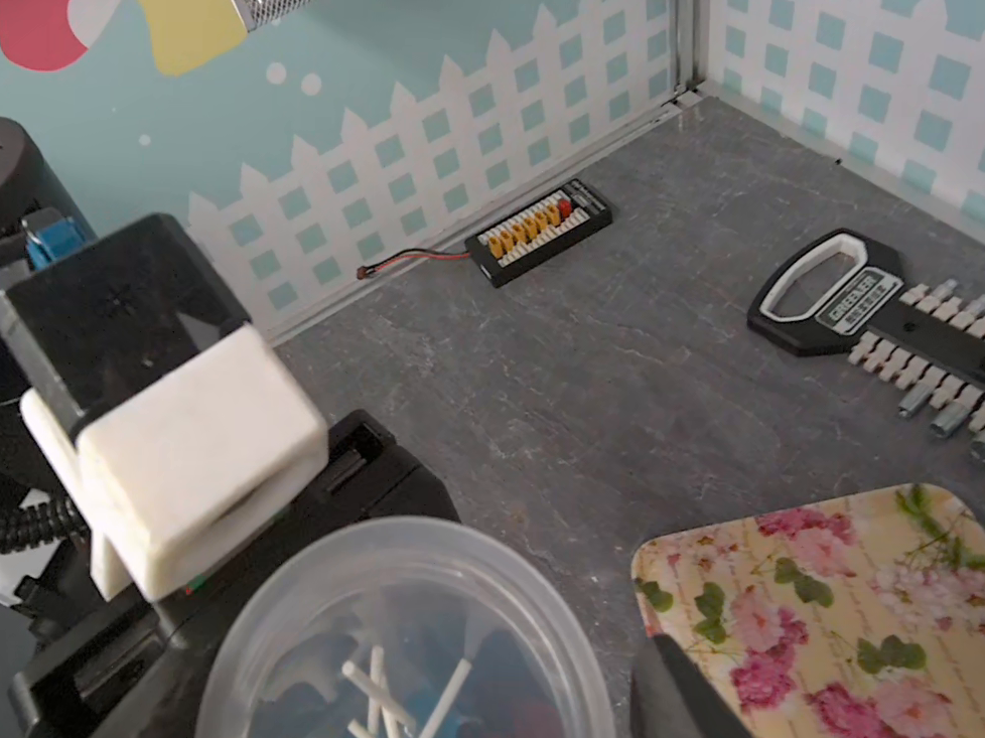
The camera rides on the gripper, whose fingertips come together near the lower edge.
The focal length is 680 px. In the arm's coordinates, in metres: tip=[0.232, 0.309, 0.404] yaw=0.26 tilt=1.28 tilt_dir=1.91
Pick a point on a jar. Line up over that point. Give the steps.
Jar: pixel (402, 724)
Where the gripper would land: (425, 713)
Offset right in the image ≈ -0.003 m
Offset up in the image ≈ -0.001 m
Image right, in the arm's axes = (cos(yaw), sin(yaw)) = (cos(0.26), sin(0.26)) = (0.966, 0.257)
Image up, in the arm's axes = (-sin(yaw), cos(yaw)) = (-0.257, 0.966)
Move = offset right * image right + offset up * image up = -0.003 * (0.966, 0.257) + (-0.001) * (-0.257, 0.966) = (-0.003, -0.002) m
Goal = tip + move = (0.232, 0.309) + (-0.003, -0.002) = (0.229, 0.307) m
Length of the move = sqrt((-0.003)^2 + (-0.002)^2) = 0.004 m
Lined up before the move (within 0.02 m)? 0.004 < 0.02, so yes
